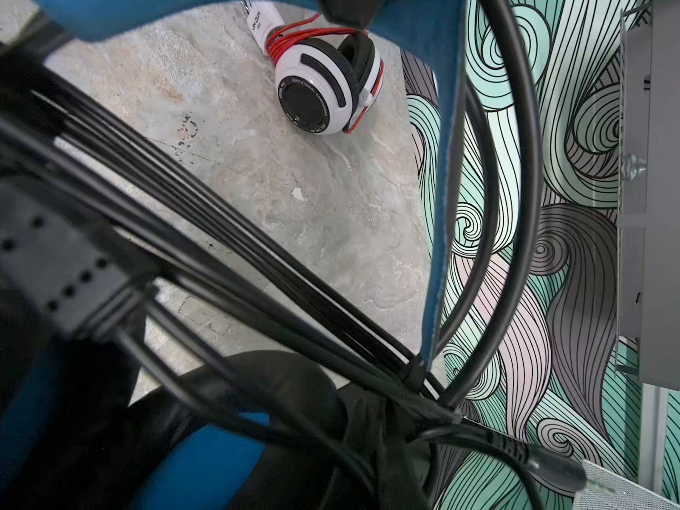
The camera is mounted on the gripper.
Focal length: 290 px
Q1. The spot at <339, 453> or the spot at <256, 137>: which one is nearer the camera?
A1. spot at <339, 453>

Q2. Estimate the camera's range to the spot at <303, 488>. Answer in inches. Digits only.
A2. 3.2

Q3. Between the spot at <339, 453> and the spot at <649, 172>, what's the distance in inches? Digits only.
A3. 15.3

